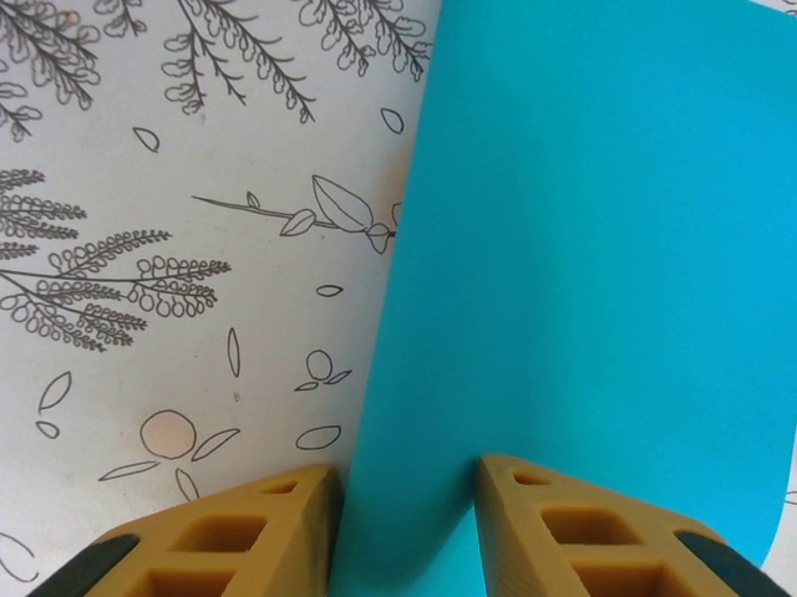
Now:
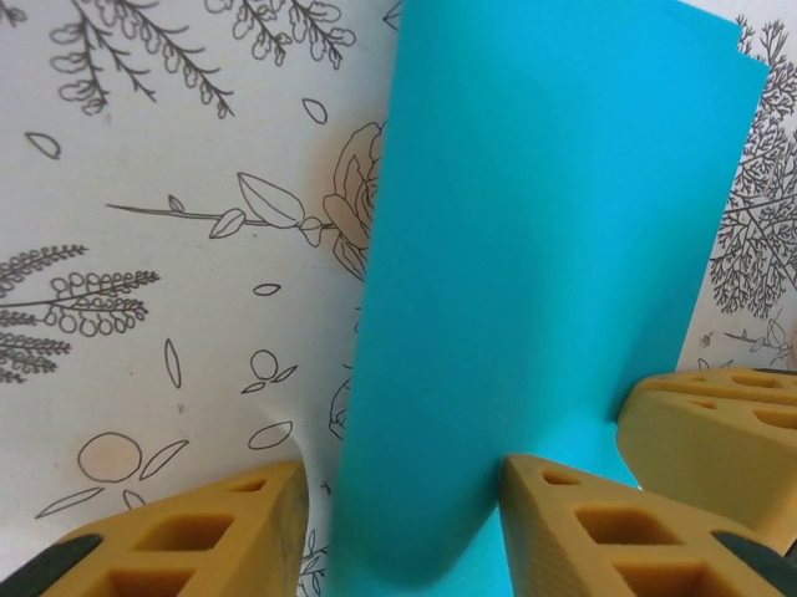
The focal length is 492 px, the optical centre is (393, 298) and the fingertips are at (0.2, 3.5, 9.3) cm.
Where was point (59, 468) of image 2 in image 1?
[123, 437]
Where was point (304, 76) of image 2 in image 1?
[384, 87]
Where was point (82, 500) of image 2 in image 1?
[140, 471]
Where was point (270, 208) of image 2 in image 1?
[340, 211]
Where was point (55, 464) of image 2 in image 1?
[120, 433]
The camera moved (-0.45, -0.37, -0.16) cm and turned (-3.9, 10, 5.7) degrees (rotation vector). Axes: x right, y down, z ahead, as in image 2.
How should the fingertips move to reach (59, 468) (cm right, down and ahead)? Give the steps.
Match in image 1: (123, 437)
Lens distortion: small
Corrected for the turn = (123, 437) rotated by (3.9, -10, -5.7) degrees = (21, 449)
Parallax in x = 21 - 59 = -38 px
Pixels from centre = 21 - 393 = -372 px
Depth = (focal length × move right - pixels from centre × move ahead) / parallax = (492 × (-0.45) - (-372) × (-0.16)) / (-38) = (-221.4 - 59.52) / (-38) = -280.92 / (-38) = 7.4 cm
Right of the camera = (x - centre x) × depth / focal length = (59 - 393) × 7.4 / 492 = -5.0 cm
Down from the camera = (y - centre y) × depth / focal length = (468 - 298) × 7.4 / 492 = 2.6 cm
Offset = (right, down, depth) - fingertips = (-5.0, 2.6, 7.4) - (0.2, 3.5, 9.3) = (-5.2, -0.9, -1.9) cm
Is that point where the fingertips would close? no
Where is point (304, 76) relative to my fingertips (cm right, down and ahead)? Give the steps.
Match in image 1: (384, 87)
Lens distortion: small
Corrected for the turn = (384, 87) rotated by (3.9, -10, -5.7) degrees = (271, 47)
Parallax in x = 271 - 304 = -33 px
Pixels from centre = 271 - 393 = -122 px
Depth = (focal length × move right - pixels from centre × move ahead) / parallax = (492 × (-0.45) - (-122) × (-0.16)) / (-33) = (-221.4 - 19.52) / (-33) = -240.92 / (-33) = 7.3 cm
Right of the camera = (x - centre x) × depth / focal length = (304 - 393) × 7.3 / 492 = -1.3 cm
Down from the camera = (y - centre y) × depth / focal length = (76 - 298) × 7.3 / 492 = -3.3 cm
Offset = (right, down, depth) - fingertips = (-1.3, -3.3, 7.3) - (0.2, 3.5, 9.3) = (-1.5, -6.8, -2.0) cm
Is that point where the fingertips would close? no
